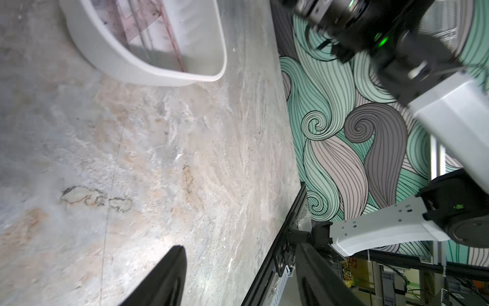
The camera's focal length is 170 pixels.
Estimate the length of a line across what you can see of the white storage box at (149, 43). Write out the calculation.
Physical size ≈ 15.9 cm
Opposite edges: (75, 43), (224, 43)
Size in the image = 224 − 75 = 149 px
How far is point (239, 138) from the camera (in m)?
0.37
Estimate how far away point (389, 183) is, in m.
0.64
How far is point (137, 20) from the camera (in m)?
0.21
